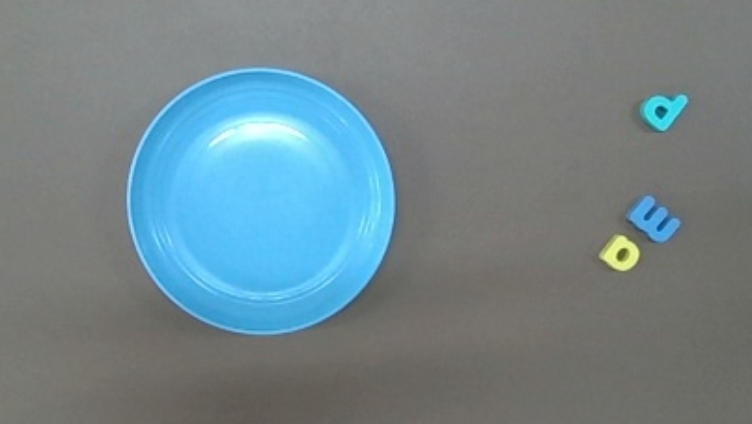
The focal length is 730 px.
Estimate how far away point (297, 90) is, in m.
0.528
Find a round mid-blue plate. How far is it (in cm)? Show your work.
Pixel: (262, 200)
Opposite edges: (167, 107), (355, 296)
Size in the image = sqrt((355 - 167)^2 + (296 - 107)^2) = 267 px
Real size: about 19.7 cm
Distance from the camera = focal length * real size / size in the image = 730 * 19.7 / 267 = 53.9 cm
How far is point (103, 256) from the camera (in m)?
0.566
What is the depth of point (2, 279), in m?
0.568
